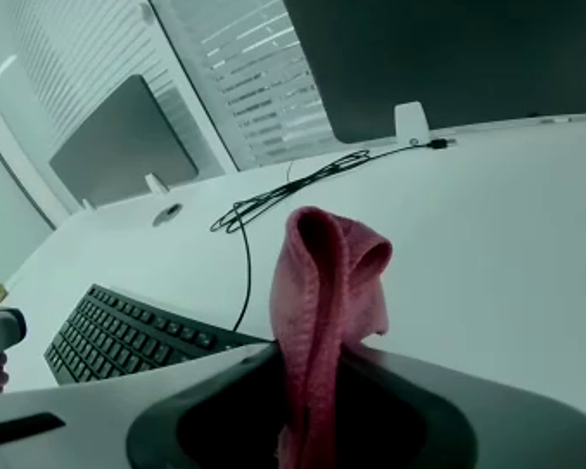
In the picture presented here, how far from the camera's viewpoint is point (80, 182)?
77.3 centimetres

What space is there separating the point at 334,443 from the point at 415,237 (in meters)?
0.160

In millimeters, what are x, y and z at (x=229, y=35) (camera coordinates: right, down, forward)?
(-102, -304, 335)

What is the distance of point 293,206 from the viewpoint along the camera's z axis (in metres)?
0.315

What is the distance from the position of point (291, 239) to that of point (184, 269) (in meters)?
0.249

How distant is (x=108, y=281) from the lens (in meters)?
0.378

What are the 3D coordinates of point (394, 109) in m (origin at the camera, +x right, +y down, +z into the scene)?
(0.127, -0.154, 0.290)

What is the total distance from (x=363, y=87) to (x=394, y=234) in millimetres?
195

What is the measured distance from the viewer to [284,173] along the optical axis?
40.2 cm

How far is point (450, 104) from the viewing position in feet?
0.846

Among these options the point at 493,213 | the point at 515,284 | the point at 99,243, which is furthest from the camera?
the point at 99,243

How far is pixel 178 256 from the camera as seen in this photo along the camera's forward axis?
34.0 centimetres

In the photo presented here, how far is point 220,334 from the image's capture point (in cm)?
18.0

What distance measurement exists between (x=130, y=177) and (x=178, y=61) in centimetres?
37.2

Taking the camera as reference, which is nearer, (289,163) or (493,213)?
(493,213)

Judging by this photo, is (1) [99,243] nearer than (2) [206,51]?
No

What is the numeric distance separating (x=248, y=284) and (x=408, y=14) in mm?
323

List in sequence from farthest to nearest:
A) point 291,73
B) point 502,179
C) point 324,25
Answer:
point 291,73 > point 324,25 > point 502,179

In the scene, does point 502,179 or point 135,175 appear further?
point 135,175

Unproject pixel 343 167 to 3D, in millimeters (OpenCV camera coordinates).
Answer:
(66, -89, 333)

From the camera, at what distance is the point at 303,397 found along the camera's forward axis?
9.4 centimetres

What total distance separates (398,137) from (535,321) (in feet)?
0.861

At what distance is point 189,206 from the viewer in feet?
1.523
